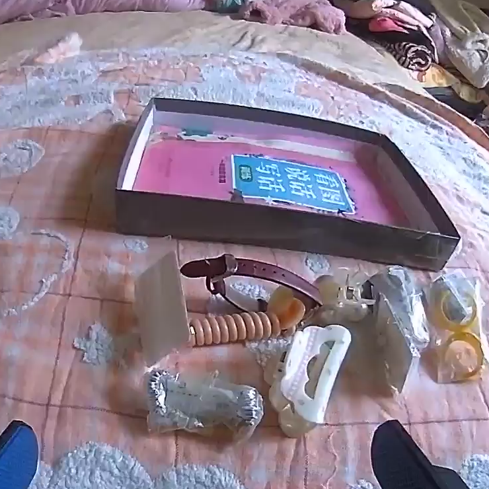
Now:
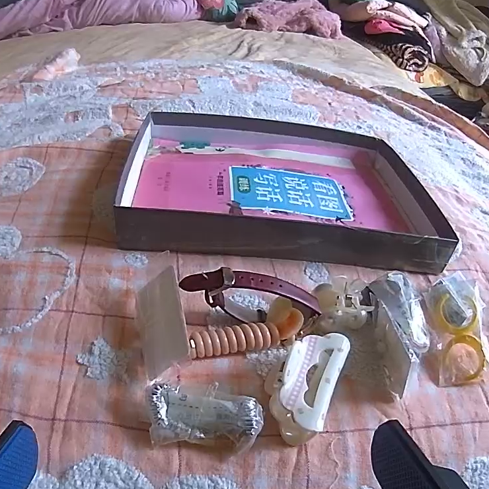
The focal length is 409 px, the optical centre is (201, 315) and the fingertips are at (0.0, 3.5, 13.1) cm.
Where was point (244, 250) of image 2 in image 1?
[245, 238]
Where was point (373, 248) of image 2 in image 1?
[374, 242]
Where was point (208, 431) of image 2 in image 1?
[207, 420]
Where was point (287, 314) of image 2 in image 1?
[288, 304]
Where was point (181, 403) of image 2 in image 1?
[180, 391]
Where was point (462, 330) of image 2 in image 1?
[461, 327]
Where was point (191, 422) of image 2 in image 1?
[190, 411]
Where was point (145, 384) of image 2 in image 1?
[143, 371]
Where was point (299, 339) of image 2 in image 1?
[300, 329]
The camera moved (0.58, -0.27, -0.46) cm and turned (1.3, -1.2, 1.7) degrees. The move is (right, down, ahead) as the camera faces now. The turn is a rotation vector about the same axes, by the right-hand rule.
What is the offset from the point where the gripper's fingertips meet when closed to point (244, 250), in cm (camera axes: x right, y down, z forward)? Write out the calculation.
Same point in image 1: (245, 238)
Lens distortion: small
Corrected for the turn = (245, 238) rotated by (-1.3, 1.2, -1.7) degrees = (251, 246)
Parallax in x = 251 − 244 = 7 px, too small to triangulate
Depth by eye ≈ 32.5 cm
Right of the camera = (x − centre x) × depth ÷ focal length = (244 − 201) × 32.5 ÷ 409 = 3.4 cm
Down from the camera = (y − centre y) × depth ÷ focal length = (250 − 315) × 32.5 ÷ 409 = -5.2 cm
Offset = (right, down, depth) − fingertips = (3.4, -5.2, 32.5) − (0.0, 3.5, 13.1) = (3.4, -8.7, 19.4) cm
Between the fingers? no
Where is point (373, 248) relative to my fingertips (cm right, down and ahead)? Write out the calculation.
Same point in image 1: (374, 242)
Lens distortion: too large to triangulate
Depth by eye ≈ 31.9 cm
Right of the camera ≈ 14.4 cm
Down from the camera ≈ -5.6 cm
Offset = (right, down, depth) − fingertips = (14.4, -5.6, 31.9) − (0.0, 3.5, 13.1) = (14.4, -9.1, 18.8) cm
Between the fingers? no
